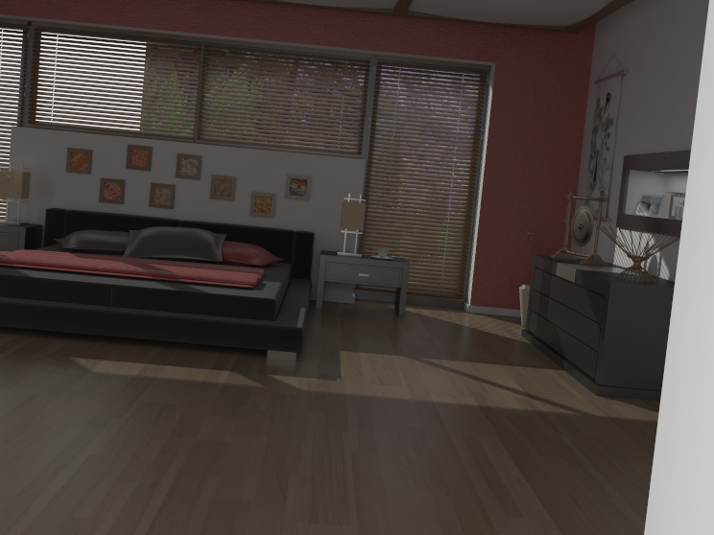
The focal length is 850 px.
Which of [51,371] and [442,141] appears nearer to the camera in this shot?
[51,371]

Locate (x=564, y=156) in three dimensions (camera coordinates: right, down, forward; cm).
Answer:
(174, -93, 713)

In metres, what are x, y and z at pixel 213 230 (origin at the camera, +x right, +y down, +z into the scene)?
(-1.15, -0.30, 6.81)

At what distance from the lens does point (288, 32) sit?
6954 millimetres

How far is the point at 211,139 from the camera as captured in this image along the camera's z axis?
23.6ft

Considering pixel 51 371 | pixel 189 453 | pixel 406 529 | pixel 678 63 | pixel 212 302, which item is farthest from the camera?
pixel 678 63

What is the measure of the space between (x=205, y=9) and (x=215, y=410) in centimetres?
437

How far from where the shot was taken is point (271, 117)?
7256 mm

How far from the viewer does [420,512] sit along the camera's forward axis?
8.74ft

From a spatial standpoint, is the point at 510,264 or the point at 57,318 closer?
the point at 57,318

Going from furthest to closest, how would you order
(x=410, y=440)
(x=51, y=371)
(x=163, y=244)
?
1. (x=163, y=244)
2. (x=51, y=371)
3. (x=410, y=440)

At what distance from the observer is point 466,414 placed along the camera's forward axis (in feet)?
12.8

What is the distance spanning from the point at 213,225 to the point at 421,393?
10.3 feet

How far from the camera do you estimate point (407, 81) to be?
7262mm

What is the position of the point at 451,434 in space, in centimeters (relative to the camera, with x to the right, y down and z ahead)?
(39, 69, 354)

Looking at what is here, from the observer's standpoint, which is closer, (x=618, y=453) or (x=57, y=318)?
(x=618, y=453)

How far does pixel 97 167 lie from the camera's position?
272 inches

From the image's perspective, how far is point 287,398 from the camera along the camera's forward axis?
3864 mm

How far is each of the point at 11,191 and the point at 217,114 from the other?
1.77 metres

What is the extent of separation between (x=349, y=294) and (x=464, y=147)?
1600mm

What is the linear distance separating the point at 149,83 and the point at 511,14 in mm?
3053

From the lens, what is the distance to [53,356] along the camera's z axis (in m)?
4.23

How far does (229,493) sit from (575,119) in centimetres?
533
